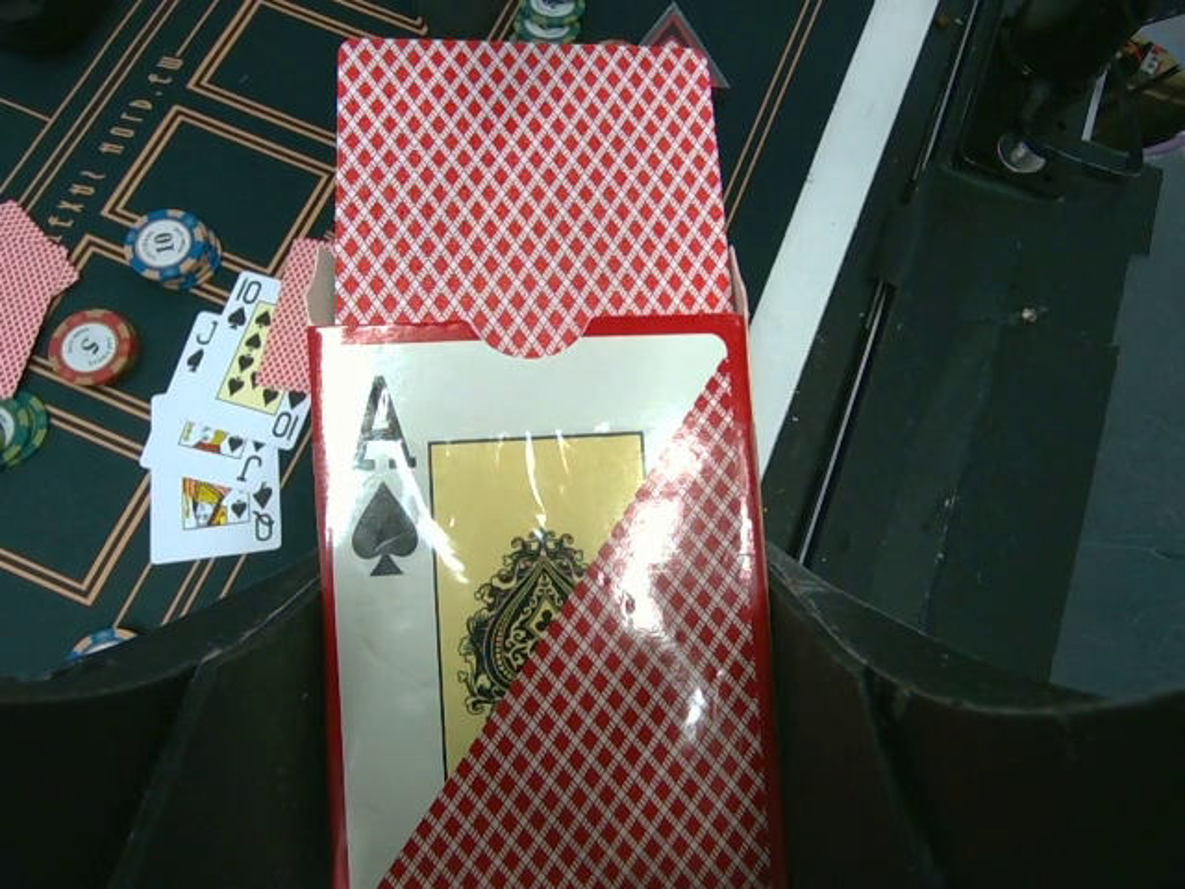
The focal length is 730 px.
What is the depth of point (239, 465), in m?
0.367
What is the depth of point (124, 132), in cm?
40.9
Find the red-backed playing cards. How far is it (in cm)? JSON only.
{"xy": [524, 186], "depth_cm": 11.6}
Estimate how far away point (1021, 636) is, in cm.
37.0
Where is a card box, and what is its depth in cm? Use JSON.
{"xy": [537, 628], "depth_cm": 10.1}
